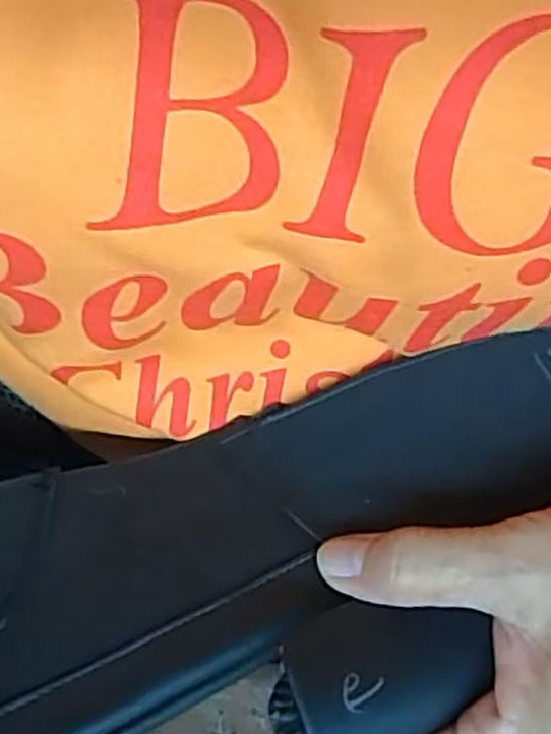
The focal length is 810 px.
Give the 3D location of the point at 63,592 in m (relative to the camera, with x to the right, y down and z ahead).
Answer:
(-0.059, 0.065, 0.230)

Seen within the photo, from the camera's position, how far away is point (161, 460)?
0.869 feet

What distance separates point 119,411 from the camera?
0.27 m

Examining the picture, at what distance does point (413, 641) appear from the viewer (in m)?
0.20

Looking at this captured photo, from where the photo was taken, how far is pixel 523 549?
0.19 metres

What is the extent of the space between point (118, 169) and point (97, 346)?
63mm

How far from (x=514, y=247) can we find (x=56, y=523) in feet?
0.50

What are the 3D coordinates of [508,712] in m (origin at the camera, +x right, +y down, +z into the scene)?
(0.056, 0.084, 0.183)

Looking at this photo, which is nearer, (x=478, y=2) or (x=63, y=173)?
(x=478, y=2)

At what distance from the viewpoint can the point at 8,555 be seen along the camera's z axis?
0.24m

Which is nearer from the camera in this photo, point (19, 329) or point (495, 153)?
point (495, 153)

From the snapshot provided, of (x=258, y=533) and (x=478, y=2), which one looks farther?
(x=258, y=533)

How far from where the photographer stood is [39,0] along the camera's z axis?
0.19 m

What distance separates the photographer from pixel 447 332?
0.789ft

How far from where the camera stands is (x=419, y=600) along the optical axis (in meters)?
0.20

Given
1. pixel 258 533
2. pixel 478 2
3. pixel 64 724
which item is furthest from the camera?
pixel 258 533

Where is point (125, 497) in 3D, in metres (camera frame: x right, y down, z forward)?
(-0.046, 0.042, 0.255)

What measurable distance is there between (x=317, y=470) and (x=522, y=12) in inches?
5.24

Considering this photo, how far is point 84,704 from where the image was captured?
203 millimetres

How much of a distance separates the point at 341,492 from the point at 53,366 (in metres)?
0.10

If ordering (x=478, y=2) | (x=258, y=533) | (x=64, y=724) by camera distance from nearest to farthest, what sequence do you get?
(x=478, y=2)
(x=64, y=724)
(x=258, y=533)

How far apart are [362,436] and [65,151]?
11.2cm

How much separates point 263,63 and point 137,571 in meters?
0.14
